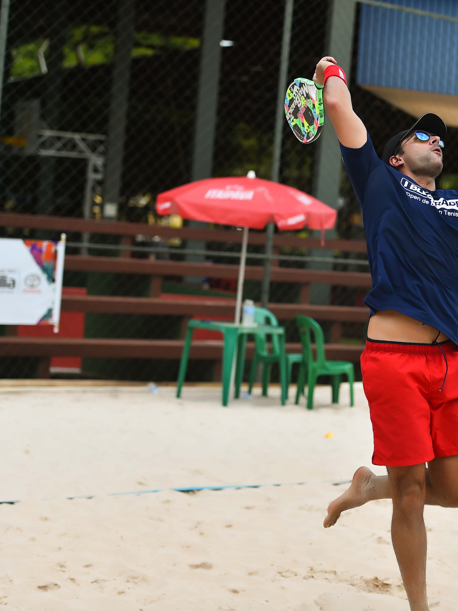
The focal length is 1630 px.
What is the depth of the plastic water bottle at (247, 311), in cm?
1596.1
